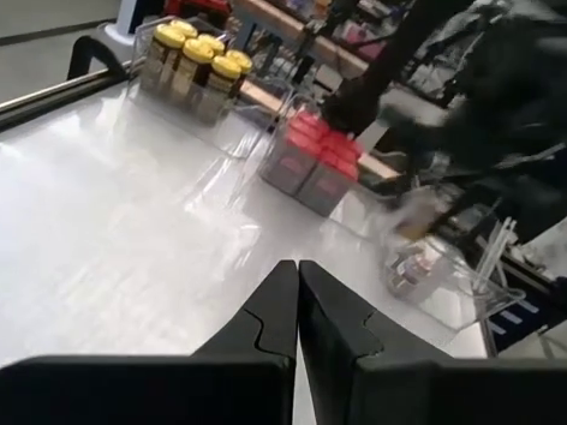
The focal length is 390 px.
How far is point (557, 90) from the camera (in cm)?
27.0
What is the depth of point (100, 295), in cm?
36.8
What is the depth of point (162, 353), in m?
0.356
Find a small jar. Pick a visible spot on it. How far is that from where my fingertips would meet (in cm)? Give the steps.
Where the fingertips would meet: at (300, 280), depth: about 11.0 cm
Small jar: at (167, 42), depth: about 60.7 cm
Forward = object depth - fingertip depth = 60.7 - 11.0 = 49.7 cm
Right of the fingertips: about -16.2 cm
Down from the fingertips: about -28.5 cm
Total distance = sqrt(forward^2 + right^2 + down^2) = sqrt(49.7^2 + (-16.2)^2 + (-28.5)^2) = 59.5 cm
